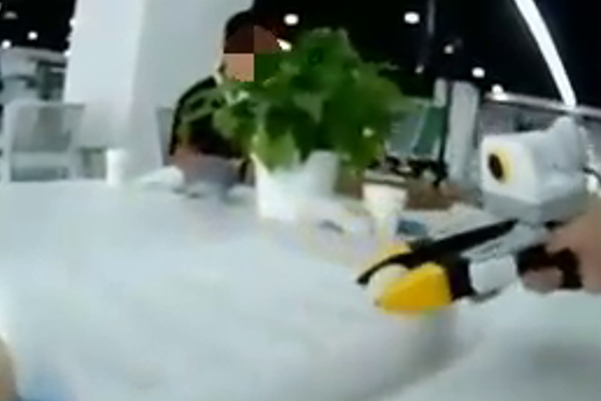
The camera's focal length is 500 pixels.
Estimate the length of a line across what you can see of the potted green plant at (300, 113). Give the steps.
Physical span ~ 24.1 cm
Endpoints: (259, 58), (341, 168)
Apparent span = sqrt((341 - 259)**2 + (168 - 58)**2) = 137 px
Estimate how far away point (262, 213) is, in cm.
90.4
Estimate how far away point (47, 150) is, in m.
2.78
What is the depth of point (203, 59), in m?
3.46
